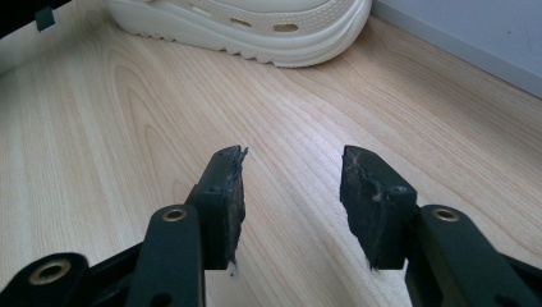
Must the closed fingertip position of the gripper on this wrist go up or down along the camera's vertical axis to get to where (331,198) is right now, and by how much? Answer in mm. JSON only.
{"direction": "down", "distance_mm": 19}

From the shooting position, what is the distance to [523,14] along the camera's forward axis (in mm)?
181

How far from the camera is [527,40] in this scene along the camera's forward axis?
0.558 ft

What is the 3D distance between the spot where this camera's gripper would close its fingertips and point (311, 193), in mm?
53

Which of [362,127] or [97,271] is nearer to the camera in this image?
[97,271]

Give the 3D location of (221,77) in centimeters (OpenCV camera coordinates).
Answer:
(-3.9, -6.1, 22.2)

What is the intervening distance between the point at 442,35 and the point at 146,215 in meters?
0.230

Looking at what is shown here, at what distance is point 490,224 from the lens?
0.441 ft

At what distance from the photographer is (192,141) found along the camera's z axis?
7.76 inches

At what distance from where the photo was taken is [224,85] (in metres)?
0.217

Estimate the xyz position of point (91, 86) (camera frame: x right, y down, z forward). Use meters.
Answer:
(-0.164, -0.061, 0.253)

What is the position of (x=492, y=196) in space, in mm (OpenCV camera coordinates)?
(113, 22, 141)

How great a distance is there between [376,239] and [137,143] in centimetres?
18.5

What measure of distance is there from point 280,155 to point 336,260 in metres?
0.070

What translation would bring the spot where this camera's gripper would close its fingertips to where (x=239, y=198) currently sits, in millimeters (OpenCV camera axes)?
(-18, 8, -26)

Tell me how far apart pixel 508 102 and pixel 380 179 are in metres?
0.145

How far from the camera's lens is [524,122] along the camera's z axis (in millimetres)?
156

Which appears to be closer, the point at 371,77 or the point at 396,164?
the point at 396,164

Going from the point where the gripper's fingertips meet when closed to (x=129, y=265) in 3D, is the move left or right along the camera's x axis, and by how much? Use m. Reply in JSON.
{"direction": "left", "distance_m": 0.042}

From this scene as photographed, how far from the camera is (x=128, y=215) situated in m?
0.178

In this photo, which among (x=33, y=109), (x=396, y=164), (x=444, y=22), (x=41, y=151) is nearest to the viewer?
(x=396, y=164)

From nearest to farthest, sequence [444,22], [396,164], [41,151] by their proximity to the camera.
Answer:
[396,164] → [444,22] → [41,151]

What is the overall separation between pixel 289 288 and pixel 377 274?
0.143 ft

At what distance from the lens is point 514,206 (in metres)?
0.136

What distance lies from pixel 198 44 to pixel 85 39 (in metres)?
0.148

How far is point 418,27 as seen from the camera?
0.650 feet

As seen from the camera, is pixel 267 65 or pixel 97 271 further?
pixel 267 65
